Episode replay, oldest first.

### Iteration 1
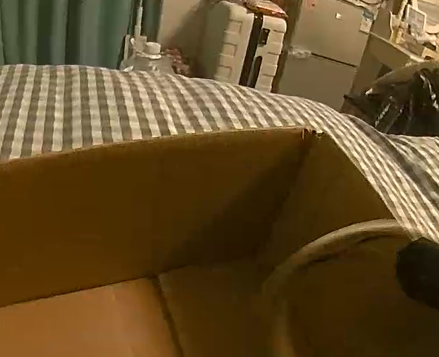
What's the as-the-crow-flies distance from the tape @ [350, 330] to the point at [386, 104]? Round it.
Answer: About 1.31 m apart.

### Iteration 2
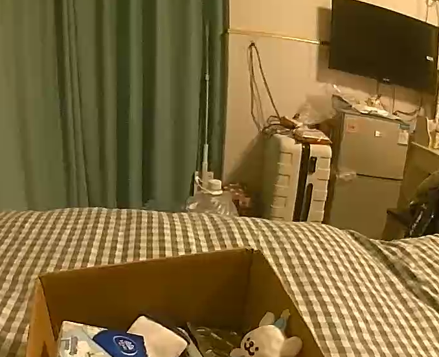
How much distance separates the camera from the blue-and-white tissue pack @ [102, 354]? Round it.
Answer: 0.27 m, roughly.
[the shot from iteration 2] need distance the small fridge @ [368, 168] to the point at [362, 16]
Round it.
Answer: I'd say 0.88 m.
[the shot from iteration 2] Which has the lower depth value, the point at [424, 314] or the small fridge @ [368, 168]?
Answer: The point at [424, 314], it seems.
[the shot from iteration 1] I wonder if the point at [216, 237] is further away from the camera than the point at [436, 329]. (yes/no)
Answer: Yes
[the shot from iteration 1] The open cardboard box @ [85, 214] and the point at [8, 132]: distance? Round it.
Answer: roughly 0.20 m
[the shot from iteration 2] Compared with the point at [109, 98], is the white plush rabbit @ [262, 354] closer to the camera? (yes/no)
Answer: Yes
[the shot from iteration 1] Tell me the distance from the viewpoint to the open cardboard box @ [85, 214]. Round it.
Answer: Somewhere near 0.19 m.
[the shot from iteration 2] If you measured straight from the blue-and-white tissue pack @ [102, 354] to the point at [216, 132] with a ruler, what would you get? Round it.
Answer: About 2.07 m.
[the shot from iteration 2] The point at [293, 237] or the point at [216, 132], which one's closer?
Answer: The point at [293, 237], I think.
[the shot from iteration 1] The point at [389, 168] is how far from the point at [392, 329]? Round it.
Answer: My estimate is 0.35 m.
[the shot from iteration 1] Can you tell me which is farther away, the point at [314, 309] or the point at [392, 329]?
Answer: Farther: the point at [314, 309]
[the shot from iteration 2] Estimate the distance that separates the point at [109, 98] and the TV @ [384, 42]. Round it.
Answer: approx 1.64 m
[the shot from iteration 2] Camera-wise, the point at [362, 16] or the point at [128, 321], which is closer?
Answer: The point at [128, 321] is closest.
